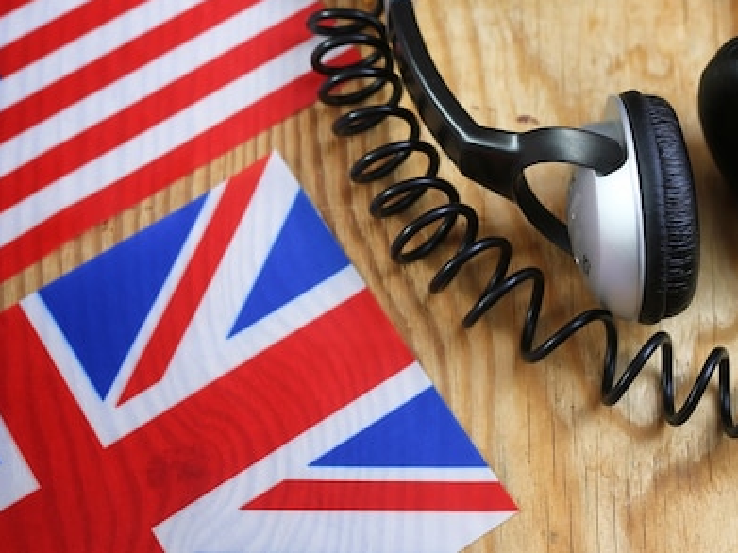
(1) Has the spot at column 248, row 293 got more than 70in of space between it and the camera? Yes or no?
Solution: no
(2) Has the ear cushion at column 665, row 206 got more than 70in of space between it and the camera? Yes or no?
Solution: no
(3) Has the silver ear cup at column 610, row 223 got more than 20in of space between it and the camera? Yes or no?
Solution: yes
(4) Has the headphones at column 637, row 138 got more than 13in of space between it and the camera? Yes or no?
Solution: yes
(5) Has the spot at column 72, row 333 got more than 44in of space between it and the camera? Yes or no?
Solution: no
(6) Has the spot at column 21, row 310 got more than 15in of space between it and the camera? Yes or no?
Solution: yes
